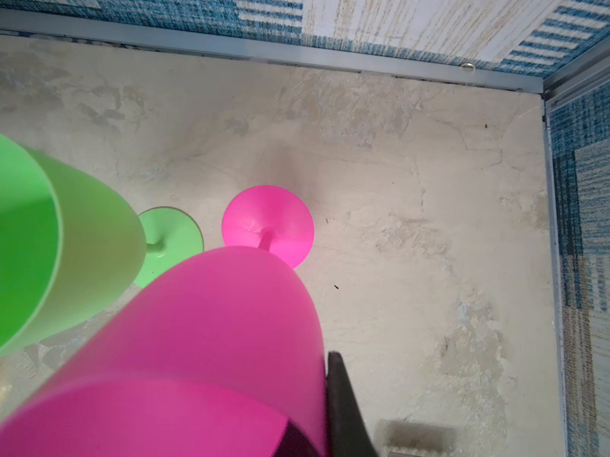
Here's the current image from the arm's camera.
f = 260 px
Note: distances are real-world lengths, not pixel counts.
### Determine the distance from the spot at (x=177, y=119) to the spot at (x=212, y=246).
Approx. 128 mm

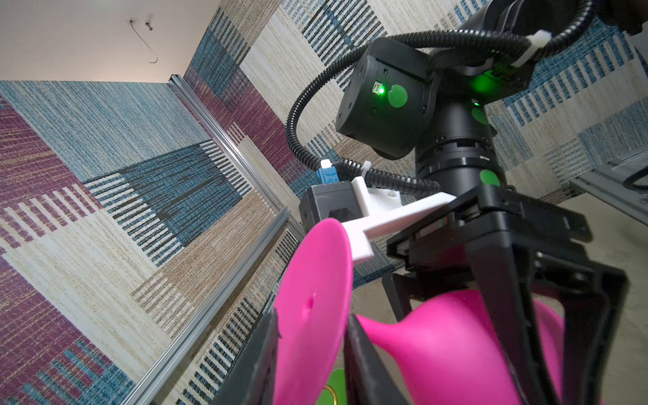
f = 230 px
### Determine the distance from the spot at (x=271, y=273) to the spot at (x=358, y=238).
Approx. 648 mm

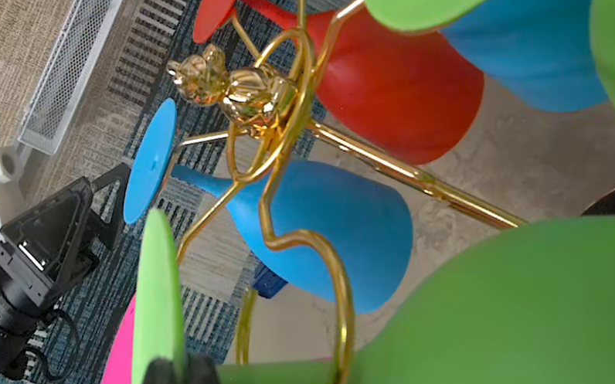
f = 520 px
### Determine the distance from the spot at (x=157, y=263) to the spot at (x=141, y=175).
Approx. 225 mm

